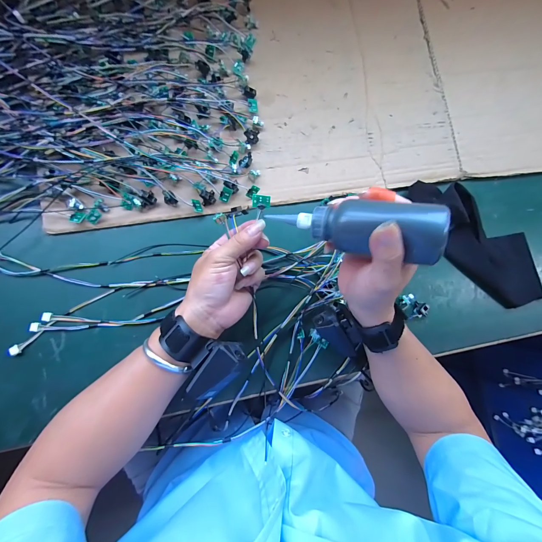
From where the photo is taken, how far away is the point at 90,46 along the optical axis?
34.8 centimetres

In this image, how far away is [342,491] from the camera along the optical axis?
1.022 feet

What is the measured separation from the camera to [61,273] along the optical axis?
333mm

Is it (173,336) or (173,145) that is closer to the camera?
(173,336)

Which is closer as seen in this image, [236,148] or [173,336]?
[173,336]

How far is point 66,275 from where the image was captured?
1.095 feet

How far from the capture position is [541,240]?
0.421 metres

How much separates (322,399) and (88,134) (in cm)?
50.9

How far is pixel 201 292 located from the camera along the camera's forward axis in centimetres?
27.2

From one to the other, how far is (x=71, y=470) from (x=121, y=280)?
20.1 centimetres

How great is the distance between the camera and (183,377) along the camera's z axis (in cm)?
28.9

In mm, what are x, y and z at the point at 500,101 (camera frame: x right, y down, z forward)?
(375, -276, 440)

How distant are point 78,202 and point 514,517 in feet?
1.760

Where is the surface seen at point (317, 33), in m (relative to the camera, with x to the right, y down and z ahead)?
(0.071, -0.366, 0.415)

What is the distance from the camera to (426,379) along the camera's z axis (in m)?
0.309

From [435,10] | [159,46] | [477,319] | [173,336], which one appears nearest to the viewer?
[173,336]

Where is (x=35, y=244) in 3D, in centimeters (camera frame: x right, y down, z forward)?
(-29.4, -3.4, 33.6)

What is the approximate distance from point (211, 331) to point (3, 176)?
0.323 metres

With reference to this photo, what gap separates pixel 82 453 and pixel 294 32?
1.958ft

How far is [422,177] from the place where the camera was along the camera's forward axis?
400 millimetres

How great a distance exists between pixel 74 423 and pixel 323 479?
0.870 ft

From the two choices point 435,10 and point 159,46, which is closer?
point 159,46

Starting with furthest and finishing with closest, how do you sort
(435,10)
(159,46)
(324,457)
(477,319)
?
(435,10) → (477,319) → (159,46) → (324,457)
